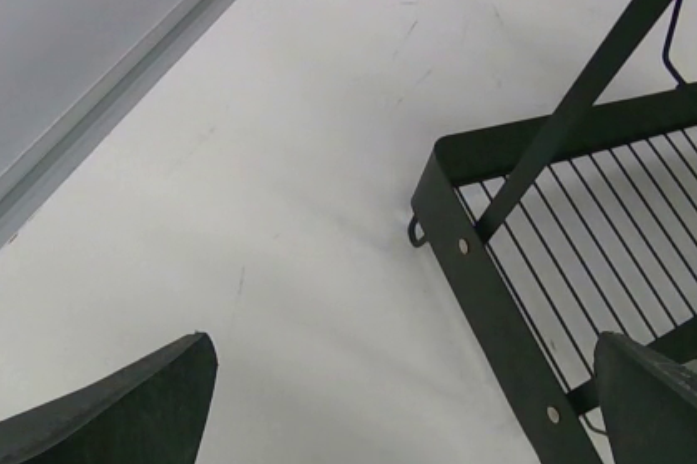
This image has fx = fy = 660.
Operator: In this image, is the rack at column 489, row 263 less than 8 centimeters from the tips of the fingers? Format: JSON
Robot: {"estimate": false}
